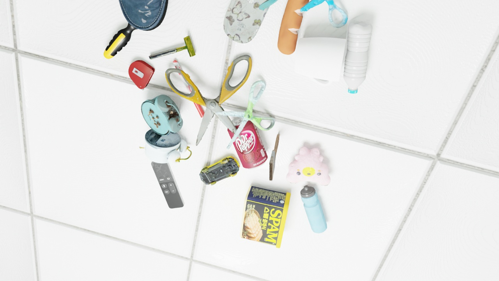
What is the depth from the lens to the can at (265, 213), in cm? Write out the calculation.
Edges: (270, 189), (259, 242)
Real span across the view ≈ 13.4 cm
Span in the image = √((270 - 259)² + (242 - 189)²) = 54 px
Focal length ≈ 360 px
Distance = focal length × real span / span in the image = 360 × 13.4 / 54 = 89.3 cm
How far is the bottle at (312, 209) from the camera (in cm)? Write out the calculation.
Edges: (305, 185), (321, 233)
Real span across the view ≈ 12.2 cm
Span in the image = √((321 - 305)² + (233 - 185)²) = 51 px
Distance = focal length × real span / span in the image = 360 × 12.2 / 51 = 86.1 cm
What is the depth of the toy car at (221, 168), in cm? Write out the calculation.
Edges: (201, 180), (238, 162)
Real span across the view ≈ 10.1 cm
Span in the image = √((238 - 201)² + (180 - 162)²) = 41 px
Distance = focal length × real span / span in the image = 360 × 10.1 / 41 = 88.7 cm
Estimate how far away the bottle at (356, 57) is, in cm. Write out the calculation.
Edges: (361, 21), (352, 93)
Real span across the view ≈ 14.3 cm
Span in the image = √((361 - 352)² + (93 - 21)²) = 73 px
Distance = focal length × real span / span in the image = 360 × 14.3 / 73 = 70.5 cm
